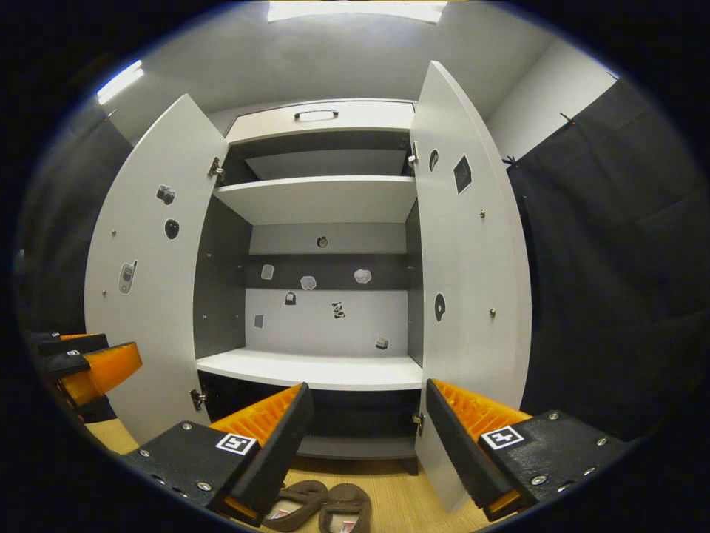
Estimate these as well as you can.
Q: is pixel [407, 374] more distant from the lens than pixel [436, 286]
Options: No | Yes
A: Yes
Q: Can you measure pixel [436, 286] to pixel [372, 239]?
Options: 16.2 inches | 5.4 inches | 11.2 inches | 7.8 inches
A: 16.2 inches
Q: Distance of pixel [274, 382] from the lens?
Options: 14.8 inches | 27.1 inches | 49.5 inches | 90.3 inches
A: 14.8 inches
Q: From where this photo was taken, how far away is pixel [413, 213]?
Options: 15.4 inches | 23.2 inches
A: 23.2 inches
